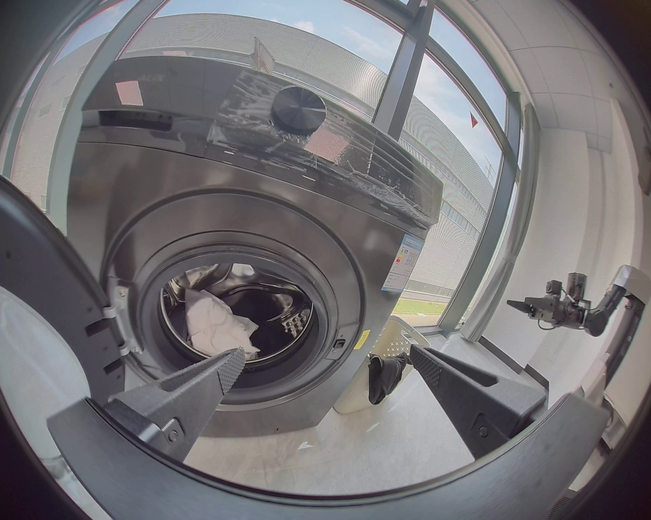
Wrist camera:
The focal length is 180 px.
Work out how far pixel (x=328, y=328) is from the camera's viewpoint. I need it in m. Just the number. 0.313
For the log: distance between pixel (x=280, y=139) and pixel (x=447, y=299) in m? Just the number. 1.947
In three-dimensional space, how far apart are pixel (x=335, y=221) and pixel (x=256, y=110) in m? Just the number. 0.165
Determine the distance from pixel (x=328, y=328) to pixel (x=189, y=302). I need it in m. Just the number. 0.404
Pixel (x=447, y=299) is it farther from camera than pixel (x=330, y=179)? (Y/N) Y
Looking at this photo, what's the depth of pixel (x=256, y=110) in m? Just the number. 0.144
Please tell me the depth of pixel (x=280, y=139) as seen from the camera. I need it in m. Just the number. 0.166
